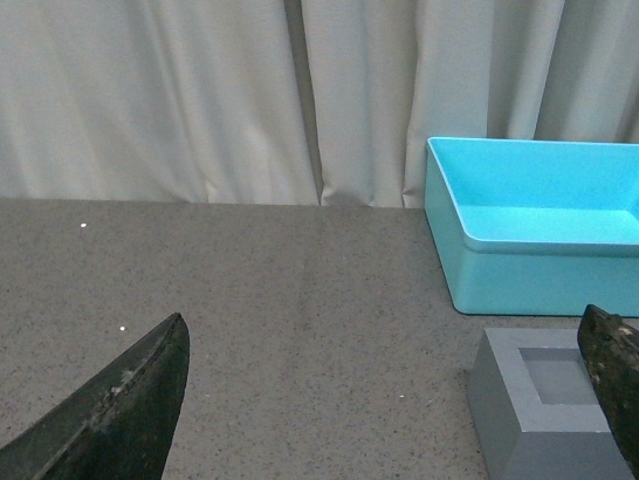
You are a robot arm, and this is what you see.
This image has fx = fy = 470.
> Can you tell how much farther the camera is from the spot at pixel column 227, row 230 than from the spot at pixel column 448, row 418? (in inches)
9.3 in
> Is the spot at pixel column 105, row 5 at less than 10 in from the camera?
No
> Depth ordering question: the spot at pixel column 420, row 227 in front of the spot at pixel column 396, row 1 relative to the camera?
No
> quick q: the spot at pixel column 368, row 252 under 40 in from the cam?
Yes
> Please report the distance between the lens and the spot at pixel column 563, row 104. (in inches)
24.0 in
